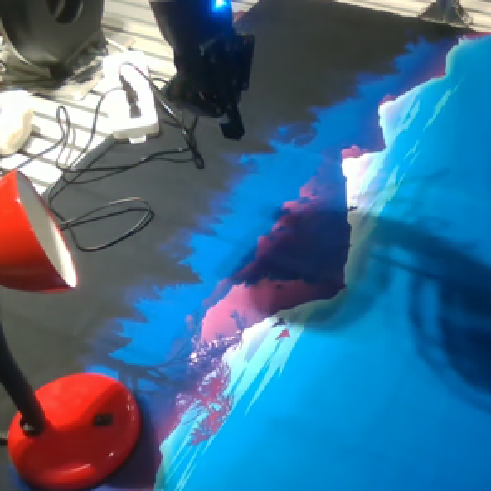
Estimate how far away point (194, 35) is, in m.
0.724
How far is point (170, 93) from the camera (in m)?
0.752
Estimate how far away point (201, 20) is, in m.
0.715
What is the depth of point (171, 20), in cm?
71.6
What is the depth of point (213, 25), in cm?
72.4
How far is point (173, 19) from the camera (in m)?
0.714
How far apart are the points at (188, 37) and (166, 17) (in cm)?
2.6
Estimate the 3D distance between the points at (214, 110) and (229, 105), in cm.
2.5
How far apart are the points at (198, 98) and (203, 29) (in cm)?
7.0
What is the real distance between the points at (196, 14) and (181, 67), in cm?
6.0
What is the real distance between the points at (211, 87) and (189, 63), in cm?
4.9
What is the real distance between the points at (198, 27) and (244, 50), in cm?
9.6
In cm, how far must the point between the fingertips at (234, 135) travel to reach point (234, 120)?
2.6
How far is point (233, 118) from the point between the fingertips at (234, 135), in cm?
2.9
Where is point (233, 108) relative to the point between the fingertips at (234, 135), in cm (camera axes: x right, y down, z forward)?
0.1, -2.4, -2.4
